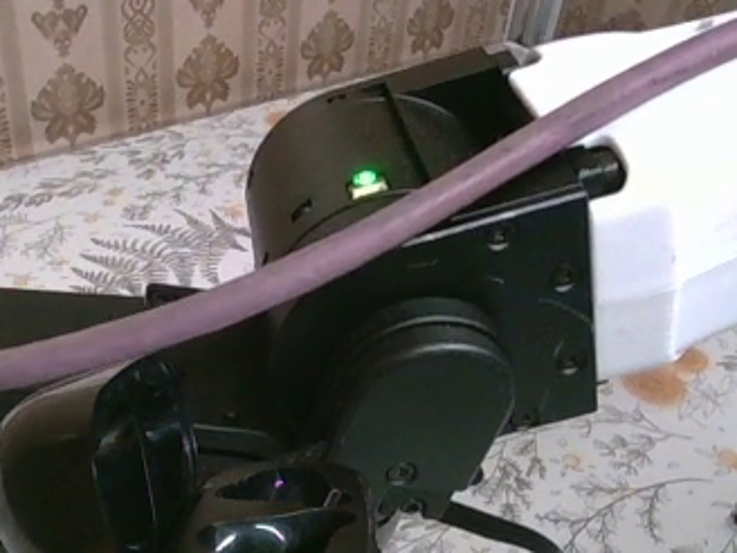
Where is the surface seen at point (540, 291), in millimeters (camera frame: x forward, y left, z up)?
(173, -32, -3)

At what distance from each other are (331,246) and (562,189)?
43mm

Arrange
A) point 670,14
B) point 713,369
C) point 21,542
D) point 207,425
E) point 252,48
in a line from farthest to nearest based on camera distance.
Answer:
1. point 670,14
2. point 252,48
3. point 713,369
4. point 207,425
5. point 21,542

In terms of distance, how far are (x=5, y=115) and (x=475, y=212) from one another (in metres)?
0.645

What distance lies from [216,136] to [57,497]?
2.378ft

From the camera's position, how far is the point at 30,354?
0.146 meters

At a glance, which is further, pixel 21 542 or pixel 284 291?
pixel 284 291

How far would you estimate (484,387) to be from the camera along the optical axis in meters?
0.166

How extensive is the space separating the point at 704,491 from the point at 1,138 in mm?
588

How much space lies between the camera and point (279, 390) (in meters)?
0.177

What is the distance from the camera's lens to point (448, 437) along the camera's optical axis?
174mm

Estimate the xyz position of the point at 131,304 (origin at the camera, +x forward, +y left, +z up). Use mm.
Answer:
(211, 59, -7)

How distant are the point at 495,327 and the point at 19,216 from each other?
1.797ft

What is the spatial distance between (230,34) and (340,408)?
70.8 centimetres

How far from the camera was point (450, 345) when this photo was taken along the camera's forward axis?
159mm

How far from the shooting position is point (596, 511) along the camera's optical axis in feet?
1.569

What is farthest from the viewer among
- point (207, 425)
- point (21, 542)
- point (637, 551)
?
point (637, 551)

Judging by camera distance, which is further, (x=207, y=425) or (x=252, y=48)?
(x=252, y=48)

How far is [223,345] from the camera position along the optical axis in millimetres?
208

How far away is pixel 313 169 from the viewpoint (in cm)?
18.9

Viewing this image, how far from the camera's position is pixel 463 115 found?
200 millimetres

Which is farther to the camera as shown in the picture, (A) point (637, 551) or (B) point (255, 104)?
(B) point (255, 104)

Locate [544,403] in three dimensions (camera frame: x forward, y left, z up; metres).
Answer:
(0.191, -0.037, -0.027)
